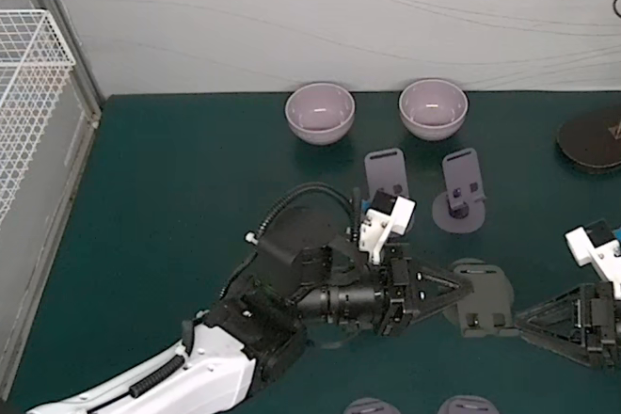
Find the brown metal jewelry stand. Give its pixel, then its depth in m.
(616, 136), 1.172 m
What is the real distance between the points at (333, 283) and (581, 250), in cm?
26.7
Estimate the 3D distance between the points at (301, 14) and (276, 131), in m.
0.201
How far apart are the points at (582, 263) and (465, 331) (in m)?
0.152
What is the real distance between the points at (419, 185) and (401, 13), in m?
0.310
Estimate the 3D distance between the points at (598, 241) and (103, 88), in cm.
93.8
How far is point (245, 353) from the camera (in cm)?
58.7
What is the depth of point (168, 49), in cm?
119.0
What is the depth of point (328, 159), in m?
1.168
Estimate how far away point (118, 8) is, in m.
1.121
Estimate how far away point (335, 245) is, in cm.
62.6
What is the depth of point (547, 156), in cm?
118.5
